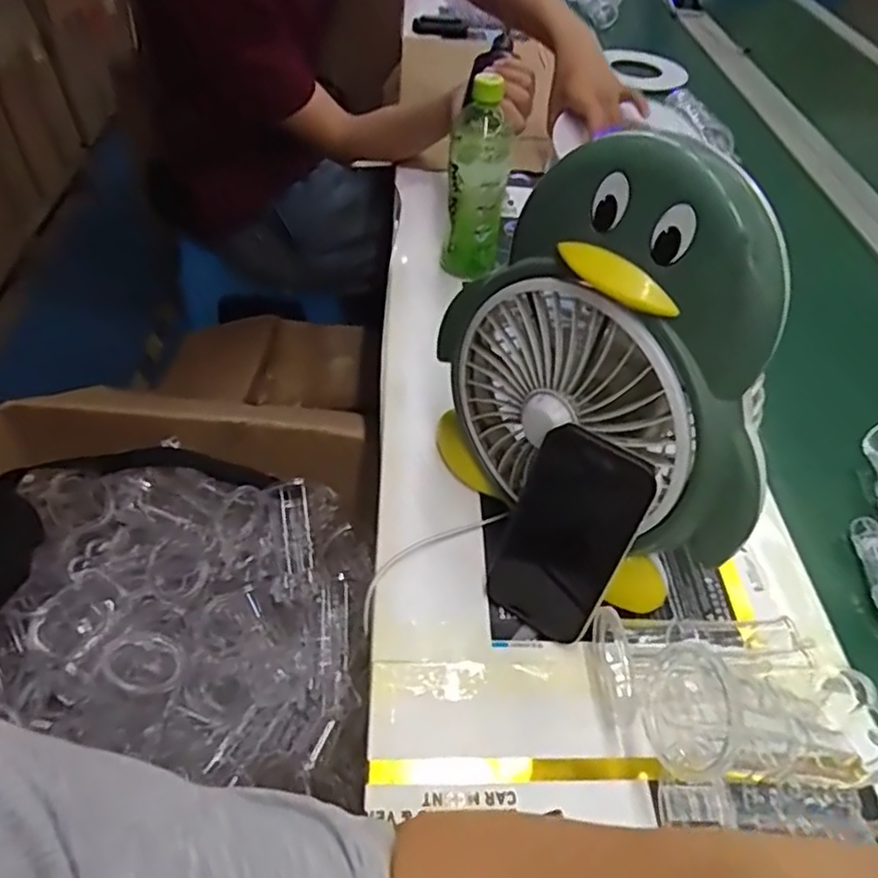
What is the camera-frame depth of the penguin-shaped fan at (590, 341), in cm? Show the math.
Opposite edges: (635, 130), (635, 555)
Real size parallel to the image plane ~ 28.0 cm
Size in pixels = 555 - 130 = 425 px
Focal length ~ 650 px
Depth = focal length * real size / size in pixels = 650 * 28.0 / 425 = 42.8 cm
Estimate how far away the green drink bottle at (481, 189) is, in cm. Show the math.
Opposite edges: (488, 71), (467, 281)
Real size parallel to the image plane ~ 22.5 cm
Size in pixels = sqrt((488 - 467)**2 + (281 - 71)**2) = 211 px
Depth = focal length * real size / size in pixels = 650 * 22.5 / 211 = 69.3 cm
